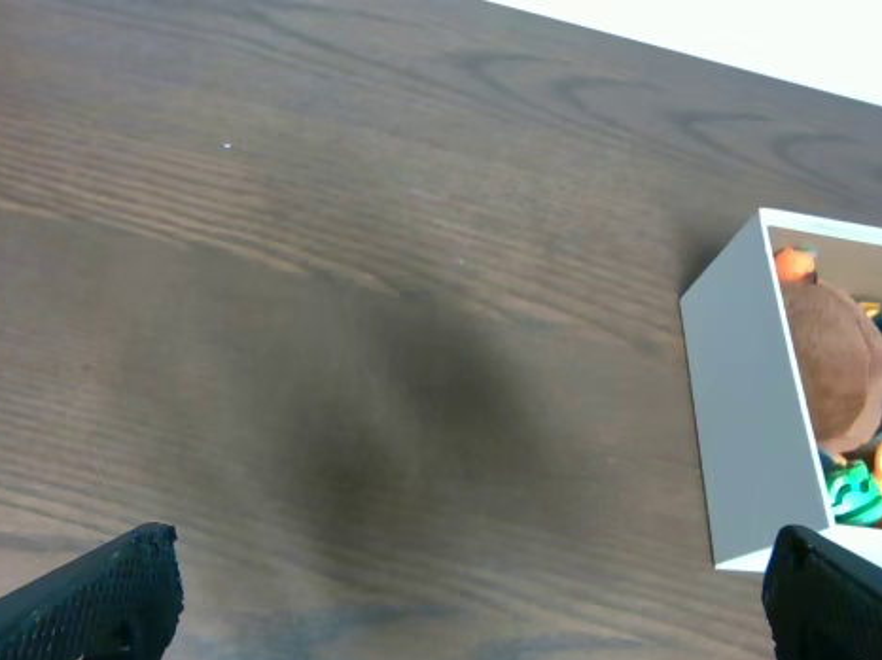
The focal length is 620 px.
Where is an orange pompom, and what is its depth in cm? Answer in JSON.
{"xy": [793, 261], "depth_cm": 37.0}
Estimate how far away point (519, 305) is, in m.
0.42
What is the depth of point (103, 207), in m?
0.40
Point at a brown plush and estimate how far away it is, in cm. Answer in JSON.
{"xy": [835, 333], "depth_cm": 32.8}
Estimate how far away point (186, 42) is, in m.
0.48
